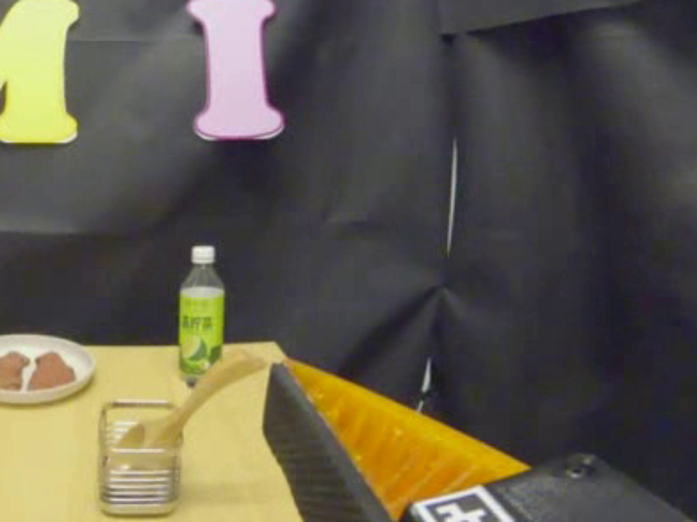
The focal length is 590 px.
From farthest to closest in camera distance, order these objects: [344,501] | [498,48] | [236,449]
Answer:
[498,48], [236,449], [344,501]

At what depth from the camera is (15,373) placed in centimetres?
67.1

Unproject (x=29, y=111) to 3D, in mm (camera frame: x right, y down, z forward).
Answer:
(-530, -283, 824)

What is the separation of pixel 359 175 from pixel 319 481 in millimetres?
1011

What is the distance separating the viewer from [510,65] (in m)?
0.996

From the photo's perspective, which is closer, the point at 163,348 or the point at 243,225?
the point at 163,348

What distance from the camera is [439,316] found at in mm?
1246

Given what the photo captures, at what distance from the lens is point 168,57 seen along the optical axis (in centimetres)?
90.3

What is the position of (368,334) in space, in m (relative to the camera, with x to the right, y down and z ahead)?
(0.047, 0.168, 1.182)

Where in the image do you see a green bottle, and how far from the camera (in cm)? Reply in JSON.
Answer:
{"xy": [202, 310], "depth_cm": 75.1}

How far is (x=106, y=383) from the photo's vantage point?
0.720 metres

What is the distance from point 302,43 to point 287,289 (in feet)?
1.710

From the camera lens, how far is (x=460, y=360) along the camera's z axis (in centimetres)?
119.6

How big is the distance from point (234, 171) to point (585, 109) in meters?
0.639

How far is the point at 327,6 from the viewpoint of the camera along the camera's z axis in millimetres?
1003

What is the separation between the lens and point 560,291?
0.987 metres

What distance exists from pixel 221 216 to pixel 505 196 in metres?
0.536

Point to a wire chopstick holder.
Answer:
(138, 460)

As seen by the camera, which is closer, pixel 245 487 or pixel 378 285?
pixel 245 487
